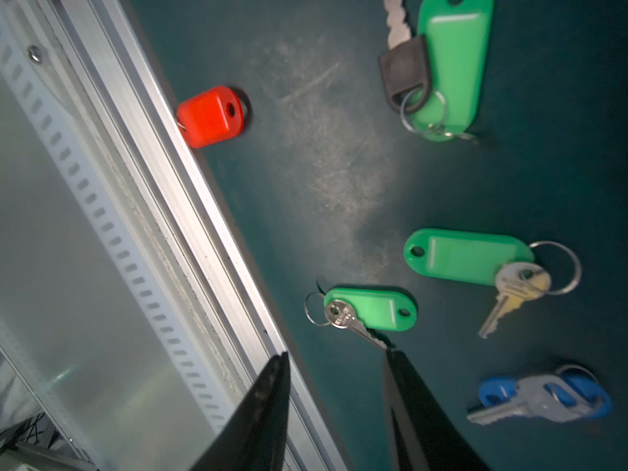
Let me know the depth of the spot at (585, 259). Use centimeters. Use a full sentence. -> From the viewpoint of this photo, the spot at (585, 259) is 9.3 cm away.
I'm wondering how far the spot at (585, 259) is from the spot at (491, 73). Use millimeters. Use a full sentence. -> The estimated distance from the spot at (585, 259) to the spot at (491, 73) is 73 mm.
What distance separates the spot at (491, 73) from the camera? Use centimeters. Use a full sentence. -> In camera coordinates, the spot at (491, 73) has a depth of 8.6 cm.
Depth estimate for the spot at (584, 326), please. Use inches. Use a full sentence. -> The spot at (584, 326) is at a depth of 4.0 in.
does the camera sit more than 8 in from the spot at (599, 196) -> No.
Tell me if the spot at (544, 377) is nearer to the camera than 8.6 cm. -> No.
